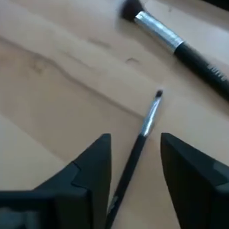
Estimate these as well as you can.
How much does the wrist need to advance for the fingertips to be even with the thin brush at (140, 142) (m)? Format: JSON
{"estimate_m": 0.034}
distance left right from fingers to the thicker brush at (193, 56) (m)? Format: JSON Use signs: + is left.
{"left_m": -0.046}
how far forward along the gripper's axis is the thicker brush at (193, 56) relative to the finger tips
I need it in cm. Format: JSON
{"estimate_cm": 7.2}
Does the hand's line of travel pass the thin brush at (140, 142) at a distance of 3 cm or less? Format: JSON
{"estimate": true}
